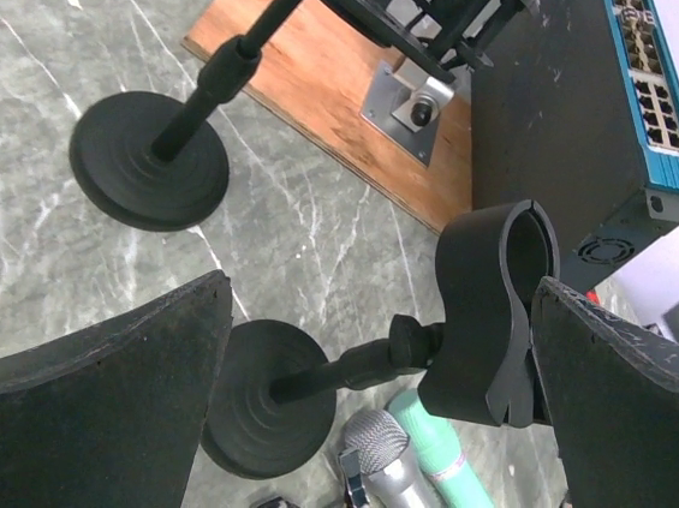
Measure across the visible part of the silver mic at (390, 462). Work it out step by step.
Real size ≈ 4.2 cm
Edges: (363, 476), (414, 451)
Size in the image = √((414 - 363)² + (476 - 451)²) = 57 px
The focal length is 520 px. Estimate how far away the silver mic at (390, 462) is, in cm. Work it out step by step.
Distance = focal length · real size / size in the image = 520 · 4.2 / 57 = 38.3 cm
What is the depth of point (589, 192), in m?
0.350
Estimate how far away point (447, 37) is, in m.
0.178
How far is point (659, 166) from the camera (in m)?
0.297
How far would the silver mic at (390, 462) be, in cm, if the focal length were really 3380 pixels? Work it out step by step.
Distance = focal length · real size / size in the image = 3380 · 4.2 / 57 = 249.1 cm
